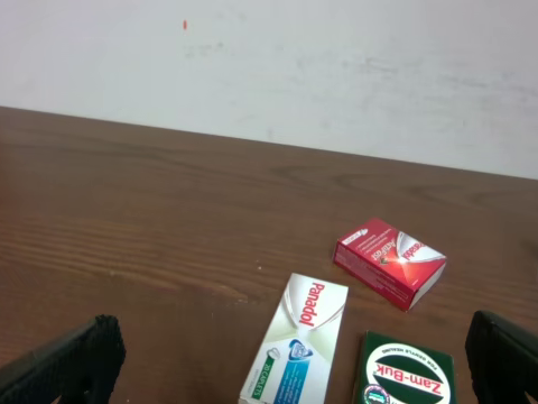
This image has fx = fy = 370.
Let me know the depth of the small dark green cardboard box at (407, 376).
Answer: The depth is 24.5 centimeters.
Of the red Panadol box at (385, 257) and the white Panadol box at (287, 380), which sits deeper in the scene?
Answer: The red Panadol box sits farther back.
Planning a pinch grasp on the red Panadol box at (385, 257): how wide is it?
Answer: Somewhere near 8.9 centimeters.
